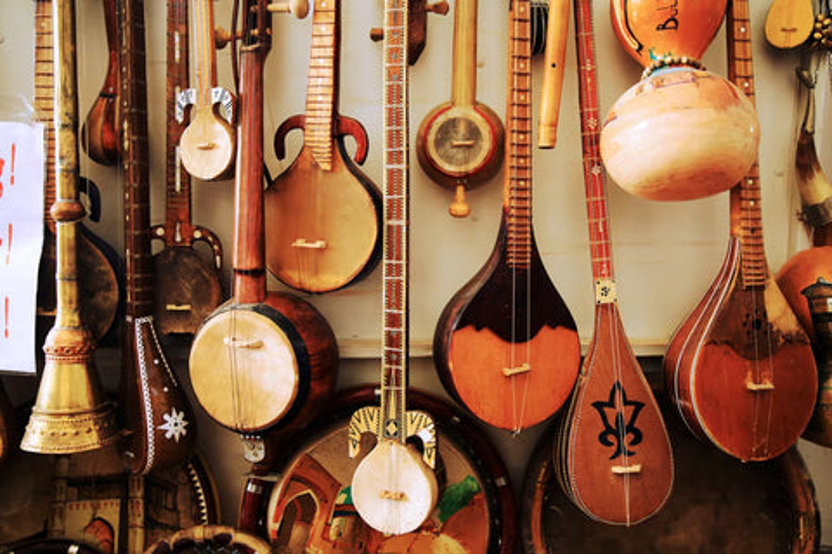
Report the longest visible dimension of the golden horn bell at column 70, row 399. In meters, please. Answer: I'd say 0.205 metres.
